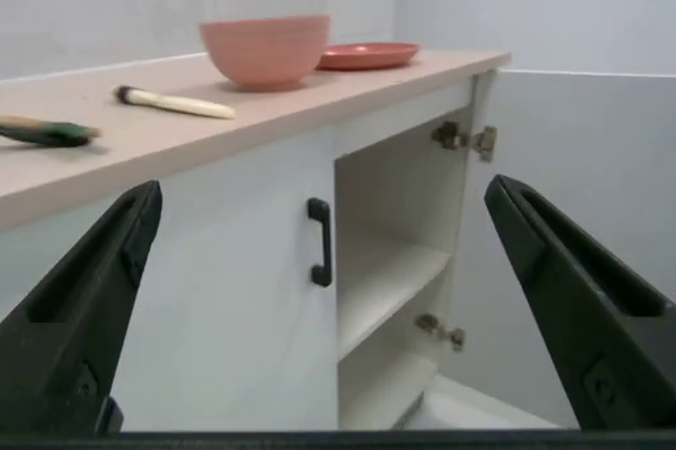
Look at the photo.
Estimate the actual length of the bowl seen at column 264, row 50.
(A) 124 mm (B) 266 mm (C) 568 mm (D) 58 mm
A
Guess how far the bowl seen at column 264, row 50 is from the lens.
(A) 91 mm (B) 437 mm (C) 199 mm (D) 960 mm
B
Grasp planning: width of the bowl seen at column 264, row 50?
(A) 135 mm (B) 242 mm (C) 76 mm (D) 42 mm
C
